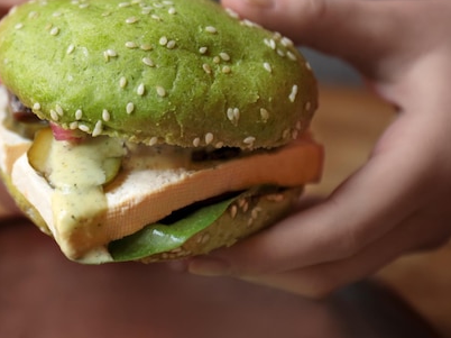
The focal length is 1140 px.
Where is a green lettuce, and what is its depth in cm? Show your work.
Position in the image: (167, 234)
Edge pixels: (111, 256), (237, 197)
Size in the image = sqrt((237 - 111)^2 + (256 - 197)^2) = 139 px
Physical size ≈ 4.1 cm
Depth = focal length * physical size / size in the image = 1140 * 4.1 / 139 = 33.6 cm
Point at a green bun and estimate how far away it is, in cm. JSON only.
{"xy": [154, 70], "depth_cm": 32.5}
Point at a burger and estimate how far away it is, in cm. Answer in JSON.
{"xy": [146, 124], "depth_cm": 32.3}
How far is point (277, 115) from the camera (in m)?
0.338
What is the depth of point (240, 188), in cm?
35.3
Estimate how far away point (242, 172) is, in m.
0.351
